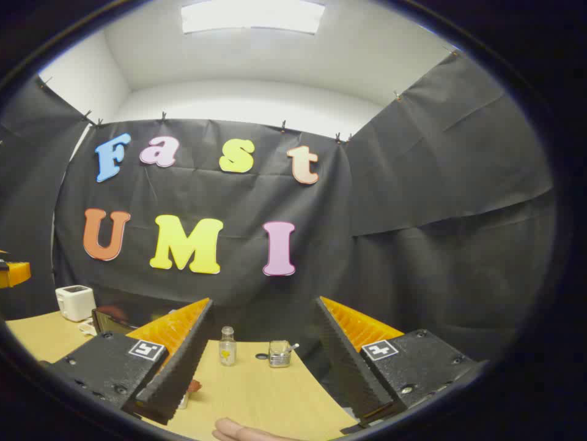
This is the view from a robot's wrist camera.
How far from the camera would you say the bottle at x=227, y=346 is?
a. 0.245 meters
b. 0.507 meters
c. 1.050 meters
b
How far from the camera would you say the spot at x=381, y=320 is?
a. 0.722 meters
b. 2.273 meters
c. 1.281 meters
a
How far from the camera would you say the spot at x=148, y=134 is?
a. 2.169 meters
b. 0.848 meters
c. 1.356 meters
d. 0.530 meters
b
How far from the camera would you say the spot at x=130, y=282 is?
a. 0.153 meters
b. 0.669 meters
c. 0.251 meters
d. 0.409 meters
b
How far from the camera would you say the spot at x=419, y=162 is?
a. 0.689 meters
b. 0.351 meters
a
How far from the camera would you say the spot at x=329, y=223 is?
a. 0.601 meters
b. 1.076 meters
b
